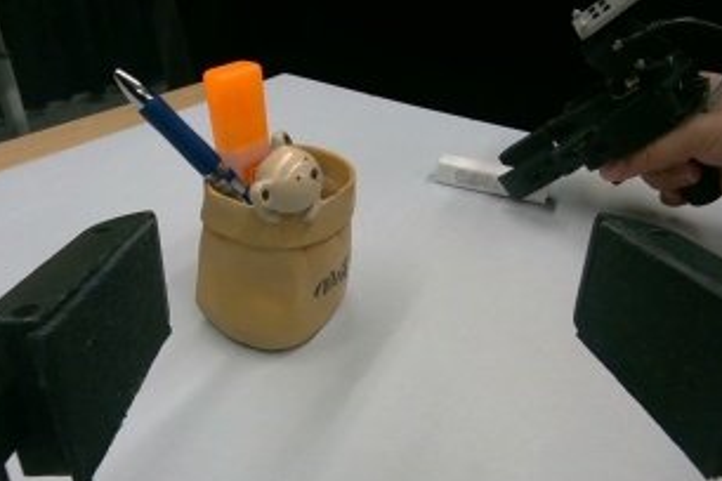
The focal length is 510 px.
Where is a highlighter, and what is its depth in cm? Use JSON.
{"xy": [232, 81], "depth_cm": 22.1}
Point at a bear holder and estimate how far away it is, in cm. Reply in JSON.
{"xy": [274, 251], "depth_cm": 22.5}
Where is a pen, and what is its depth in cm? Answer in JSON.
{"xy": [159, 114], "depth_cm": 20.9}
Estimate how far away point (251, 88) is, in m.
0.23
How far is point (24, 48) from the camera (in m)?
2.05
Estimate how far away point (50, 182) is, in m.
0.38
